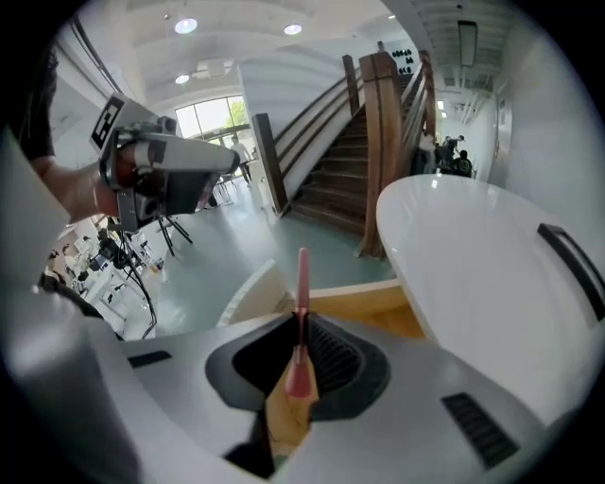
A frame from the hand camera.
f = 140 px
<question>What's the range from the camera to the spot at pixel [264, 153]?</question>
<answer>In this image, the depth of the spot at pixel [264, 153] is roughly 150.5 centimetres.</answer>
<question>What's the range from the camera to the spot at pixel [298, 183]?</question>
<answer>In this image, the depth of the spot at pixel [298, 183] is roughly 202.1 centimetres.</answer>
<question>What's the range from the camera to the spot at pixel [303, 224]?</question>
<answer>In this image, the depth of the spot at pixel [303, 224] is roughly 172.7 centimetres.</answer>
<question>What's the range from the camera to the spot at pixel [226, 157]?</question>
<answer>In this image, the depth of the spot at pixel [226, 157] is roughly 10.4 centimetres.</answer>
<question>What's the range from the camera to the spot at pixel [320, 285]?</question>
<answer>In this image, the depth of the spot at pixel [320, 285] is roughly 102.6 centimetres.</answer>
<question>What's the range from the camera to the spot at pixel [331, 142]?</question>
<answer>In this image, the depth of the spot at pixel [331, 142] is roughly 202.5 centimetres.</answer>
